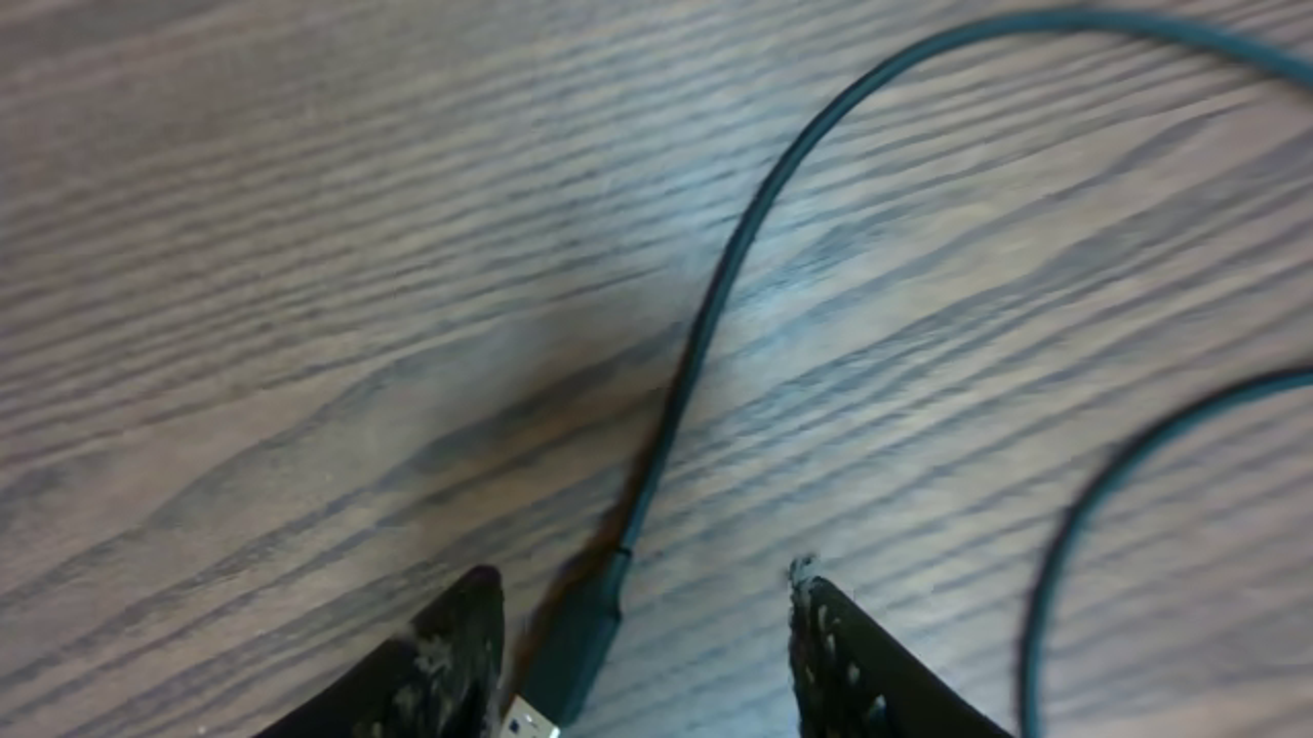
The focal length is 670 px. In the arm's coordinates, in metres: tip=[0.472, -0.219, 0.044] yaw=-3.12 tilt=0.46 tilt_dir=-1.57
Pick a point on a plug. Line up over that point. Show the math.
Plug: at (577, 646)
Spot straight below the gripper: (652, 526)
Error right in the picture ≈ -0.015 m
Error up in the picture ≈ -0.024 m
Picture right, in the arm's axes = (cos(yaw), sin(yaw)) = (cos(-3.12), sin(-3.12)) = (-1.000, -0.022)
Picture up, in the arm's axes = (-sin(yaw), cos(yaw)) = (0.022, -1.000)
Move = error right · picture right + error up · picture up = -0.015 · (-1.000, -0.022) + (-0.024) · (0.022, -1.000) = (0.014, 0.024) m
Target = tip + move = (0.472, -0.219) + (0.014, 0.024) = (0.486, -0.195) m
Length of the move = √(0.014² + 0.024²) = 0.028 m
Lined up to begin with (within 0.02 m)? 0.028 ≥ 0.02, so no
